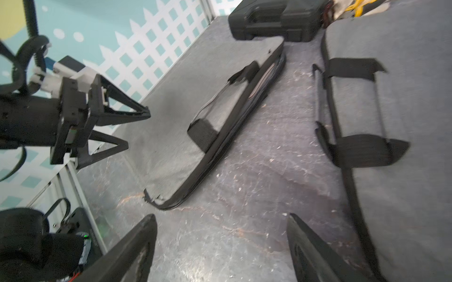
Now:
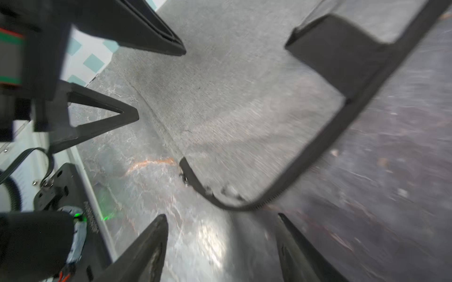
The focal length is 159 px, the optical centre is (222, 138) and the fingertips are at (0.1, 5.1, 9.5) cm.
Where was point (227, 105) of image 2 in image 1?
[164, 159]
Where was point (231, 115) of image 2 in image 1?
[165, 164]
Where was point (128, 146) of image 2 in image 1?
[119, 189]
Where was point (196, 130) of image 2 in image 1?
[151, 173]
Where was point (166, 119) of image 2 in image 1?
[138, 170]
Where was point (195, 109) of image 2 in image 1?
[152, 163]
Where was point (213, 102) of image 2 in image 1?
[160, 158]
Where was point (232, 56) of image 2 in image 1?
[171, 134]
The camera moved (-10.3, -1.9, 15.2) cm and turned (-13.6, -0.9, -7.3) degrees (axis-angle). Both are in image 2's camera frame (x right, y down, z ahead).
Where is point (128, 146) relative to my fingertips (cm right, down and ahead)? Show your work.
Same point in image 1: (119, 189)
Lens distortion: small
Without the rotation = (119, 189) rotated by (13.6, 0.9, 7.3) degrees = (123, 137)
Disparity in y = 137 - 146 = -9 px, too small to triangulate
Depth ≈ 21.7 cm
Right of the camera = (x - centre x) * depth / focal length = (128 - 222) * 21.7 / 159 = -12.8 cm
Down from the camera = (y - centre y) * depth / focal length = (146 - 138) * 21.7 / 159 = 1.1 cm
Offset = (right, down, depth) - fingertips = (-12.8, 1.1, 21.7) - (0.1, 5.1, 9.5) = (-12.9, -4.0, 12.2) cm
Between the fingers? no
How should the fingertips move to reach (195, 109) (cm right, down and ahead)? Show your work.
Same point in image 1: (152, 163)
Lens distortion: small
Without the rotation = (152, 163) rotated by (13.6, 0.9, 7.3) degrees = (155, 116)
Disparity in x = 155 - 195 = -40 px
Pixels from centre = 155 - 222 = -67 px
Depth = (focal length * move right - pixels from centre * move ahead) / disparity = (159 * (-10.3) - (-67) * 15.2) / (-40) = (-1637.7 - (-1018.4)) / (-40) = -619.3 / (-40) = 15.5 cm
Right of the camera ≈ -2.6 cm
Down from the camera ≈ -2.6 cm
Offset = (right, down, depth) - fingertips = (-2.6, -2.6, 15.5) - (0.1, 5.1, 9.5) = (-2.7, -7.7, 6.0) cm
Between the fingers? no
